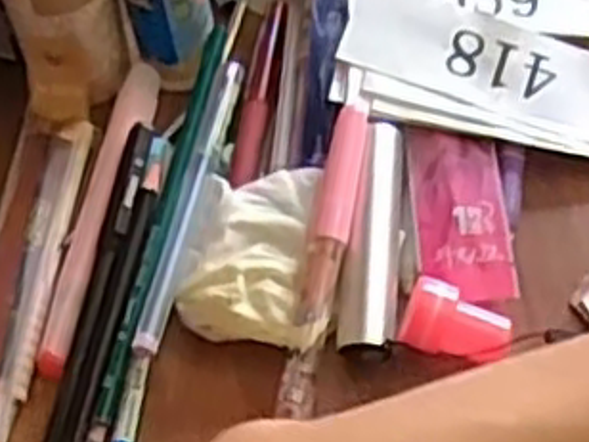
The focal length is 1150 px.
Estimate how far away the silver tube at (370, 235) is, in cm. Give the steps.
Edges: (379, 121), (363, 351)
Physical size ≈ 8.4 cm
Size in the image = √((379 − 363)² + (351 − 121)²) = 231 px
Distance from the camera = focal length × physical size ÷ size in the image = 1150 × 8.4 ÷ 231 = 41.8 cm
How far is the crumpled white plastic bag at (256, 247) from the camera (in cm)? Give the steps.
Edges: (280, 170), (250, 342)
Physical size ≈ 6.4 cm
Size in the image = √((280 − 250)² + (342 − 170)²) = 175 px
Distance from the camera = focal length × physical size ÷ size in the image = 1150 × 6.4 ÷ 175 = 42.1 cm
